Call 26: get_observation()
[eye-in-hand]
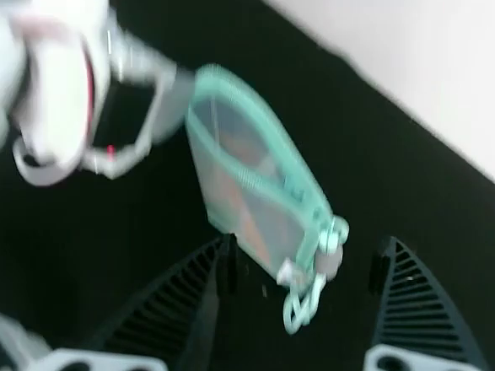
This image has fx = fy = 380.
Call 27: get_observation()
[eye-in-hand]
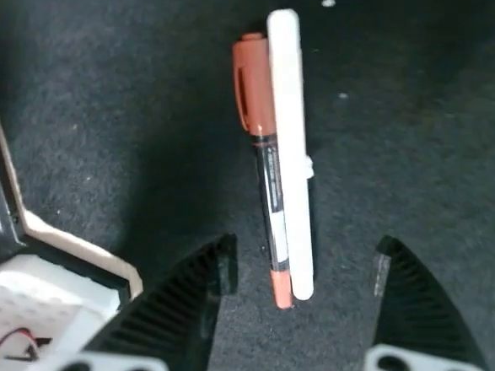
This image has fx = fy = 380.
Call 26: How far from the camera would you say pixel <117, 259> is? approx. 0.406 meters
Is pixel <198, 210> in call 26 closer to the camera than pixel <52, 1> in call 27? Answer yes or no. no
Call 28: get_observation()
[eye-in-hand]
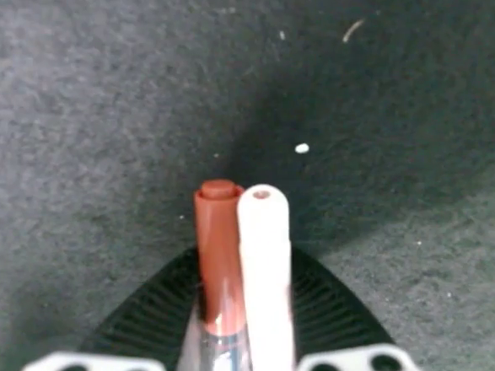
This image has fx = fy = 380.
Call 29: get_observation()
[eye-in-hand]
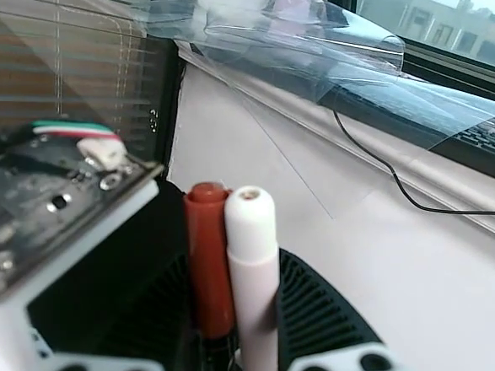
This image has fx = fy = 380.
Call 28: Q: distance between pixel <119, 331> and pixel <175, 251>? approx. 0.046 meters
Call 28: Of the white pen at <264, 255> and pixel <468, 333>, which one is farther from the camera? pixel <468, 333>
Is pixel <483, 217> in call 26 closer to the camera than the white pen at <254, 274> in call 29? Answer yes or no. no
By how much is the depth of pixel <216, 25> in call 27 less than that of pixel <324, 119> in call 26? 0.371 meters
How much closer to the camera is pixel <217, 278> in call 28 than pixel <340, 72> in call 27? 0.069 meters
